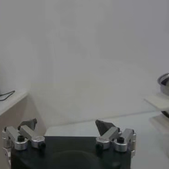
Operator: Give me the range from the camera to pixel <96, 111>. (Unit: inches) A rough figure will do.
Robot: Approx. 29 inches
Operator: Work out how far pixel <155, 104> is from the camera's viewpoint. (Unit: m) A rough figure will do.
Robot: Approx. 0.34 metres
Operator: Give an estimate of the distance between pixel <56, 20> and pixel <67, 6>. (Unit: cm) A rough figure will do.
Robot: Approx. 8 centimetres
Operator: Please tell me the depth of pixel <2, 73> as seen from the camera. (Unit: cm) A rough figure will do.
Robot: Approx. 72 centimetres
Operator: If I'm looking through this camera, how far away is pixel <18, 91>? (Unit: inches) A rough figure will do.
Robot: Approx. 28 inches
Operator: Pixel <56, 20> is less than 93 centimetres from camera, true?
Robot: Yes
